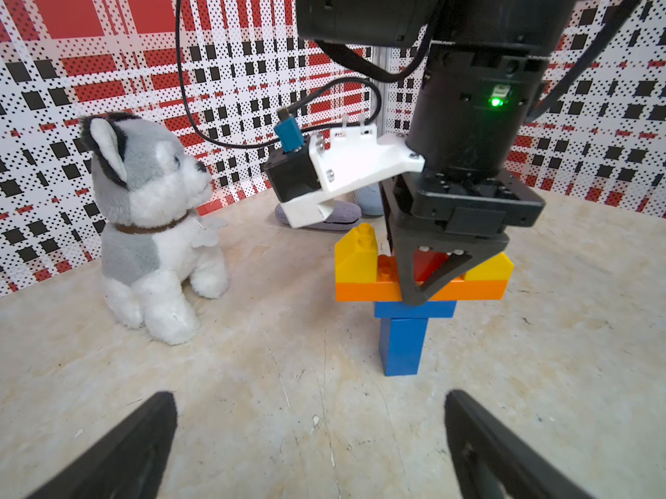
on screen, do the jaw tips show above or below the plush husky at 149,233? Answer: below
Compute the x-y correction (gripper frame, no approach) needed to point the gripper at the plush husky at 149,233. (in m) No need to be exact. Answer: left 0.17, down 0.04
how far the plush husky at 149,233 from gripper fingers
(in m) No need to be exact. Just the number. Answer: 0.28
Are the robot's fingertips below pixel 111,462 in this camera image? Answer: no
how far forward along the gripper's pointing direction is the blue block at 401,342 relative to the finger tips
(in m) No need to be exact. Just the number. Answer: 0.13
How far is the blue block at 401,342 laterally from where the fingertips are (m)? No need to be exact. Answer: right 0.09
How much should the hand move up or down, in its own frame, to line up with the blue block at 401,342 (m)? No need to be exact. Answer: down 0.10
